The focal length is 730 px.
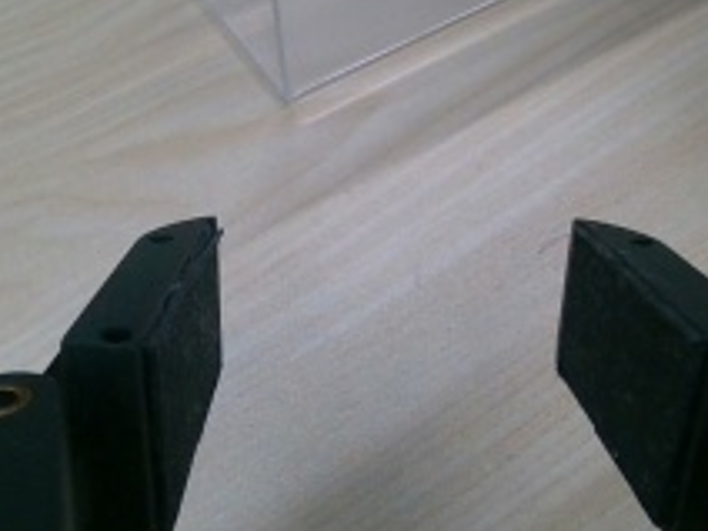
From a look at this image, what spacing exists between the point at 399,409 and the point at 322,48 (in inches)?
3.54

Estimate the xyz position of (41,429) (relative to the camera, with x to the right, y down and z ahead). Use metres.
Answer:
(-0.029, 0.015, 0.066)

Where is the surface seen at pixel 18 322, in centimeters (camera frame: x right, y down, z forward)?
(-7.3, 1.2, 15.7)

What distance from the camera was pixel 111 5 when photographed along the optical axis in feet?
0.690

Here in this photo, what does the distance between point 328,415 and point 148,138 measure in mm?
87

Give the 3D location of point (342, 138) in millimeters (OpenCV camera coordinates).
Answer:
(-3, -32, 183)

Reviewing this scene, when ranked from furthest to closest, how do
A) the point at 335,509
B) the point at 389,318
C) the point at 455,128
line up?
the point at 455,128
the point at 389,318
the point at 335,509

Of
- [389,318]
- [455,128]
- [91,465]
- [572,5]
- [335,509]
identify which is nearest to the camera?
[91,465]

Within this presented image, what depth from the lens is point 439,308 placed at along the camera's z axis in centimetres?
15.8

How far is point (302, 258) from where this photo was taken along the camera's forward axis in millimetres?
165

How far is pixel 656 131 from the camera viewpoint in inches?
7.21

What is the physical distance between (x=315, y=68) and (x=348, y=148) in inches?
0.87

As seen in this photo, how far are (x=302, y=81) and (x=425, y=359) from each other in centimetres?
7.9

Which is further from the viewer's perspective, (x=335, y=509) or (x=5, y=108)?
(x=5, y=108)

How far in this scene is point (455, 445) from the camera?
0.465 feet

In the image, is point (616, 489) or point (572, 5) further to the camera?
point (572, 5)

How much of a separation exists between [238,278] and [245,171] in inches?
1.19

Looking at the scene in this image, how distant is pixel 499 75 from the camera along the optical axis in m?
0.194

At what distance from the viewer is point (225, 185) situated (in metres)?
0.176

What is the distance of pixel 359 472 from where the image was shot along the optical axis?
13.9 cm

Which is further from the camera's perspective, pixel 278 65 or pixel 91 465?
pixel 278 65

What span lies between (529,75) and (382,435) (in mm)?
106

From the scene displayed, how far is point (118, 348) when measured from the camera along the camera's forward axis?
73mm
